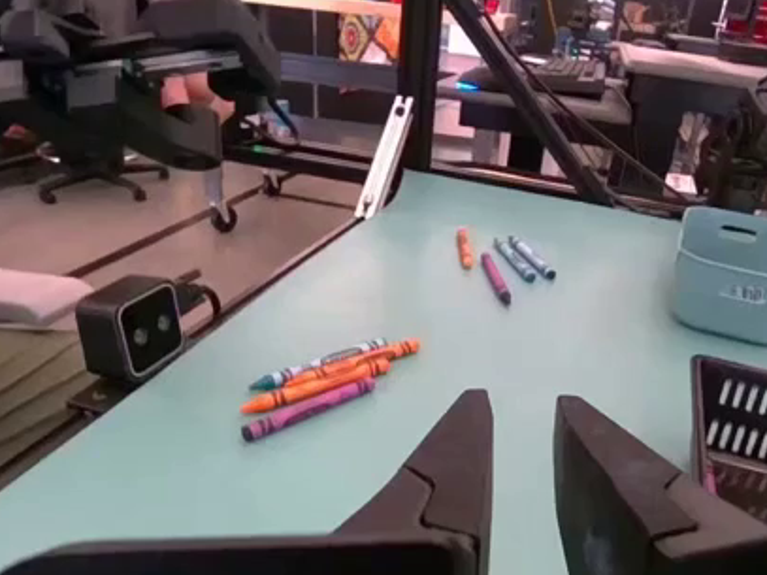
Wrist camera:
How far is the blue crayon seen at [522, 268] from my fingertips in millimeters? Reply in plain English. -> The blue crayon seen at [522, 268] sits 427 millimeters from the gripper's fingertips.
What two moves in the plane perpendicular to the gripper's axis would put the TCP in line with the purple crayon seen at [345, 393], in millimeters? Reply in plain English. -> The sideways and vertical offset from the gripper's axis to the purple crayon seen at [345, 393] is 80 millimeters left and 104 millimeters down.
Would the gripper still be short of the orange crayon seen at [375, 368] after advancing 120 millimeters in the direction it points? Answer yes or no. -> yes
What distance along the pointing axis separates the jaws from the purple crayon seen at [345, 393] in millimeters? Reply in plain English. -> Only counting the approach direction, the purple crayon seen at [345, 393] is forward of the fingertip plane by 209 millimeters.
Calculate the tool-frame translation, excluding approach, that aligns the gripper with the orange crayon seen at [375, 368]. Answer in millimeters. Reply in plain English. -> The sideways and vertical offset from the gripper's axis to the orange crayon seen at [375, 368] is 68 millimeters left and 103 millimeters down.
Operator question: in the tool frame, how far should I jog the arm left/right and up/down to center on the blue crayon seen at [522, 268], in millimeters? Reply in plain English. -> The in-plane displacement from the gripper axis to the blue crayon seen at [522, 268] amounts to 35 millimeters right and 91 millimeters down.
